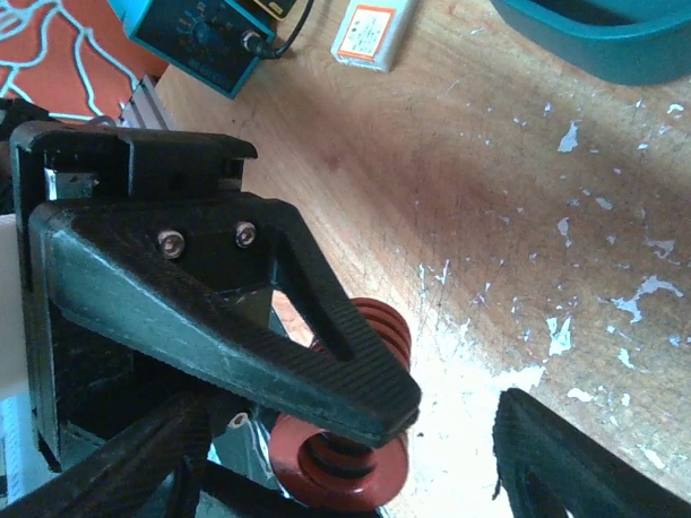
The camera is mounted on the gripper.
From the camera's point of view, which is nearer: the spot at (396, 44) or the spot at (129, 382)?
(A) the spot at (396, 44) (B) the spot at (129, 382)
B
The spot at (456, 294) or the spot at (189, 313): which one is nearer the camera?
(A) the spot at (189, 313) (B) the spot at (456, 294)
A
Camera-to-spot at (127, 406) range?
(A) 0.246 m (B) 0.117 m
B
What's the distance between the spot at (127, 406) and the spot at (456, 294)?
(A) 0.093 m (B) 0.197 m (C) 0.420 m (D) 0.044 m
B
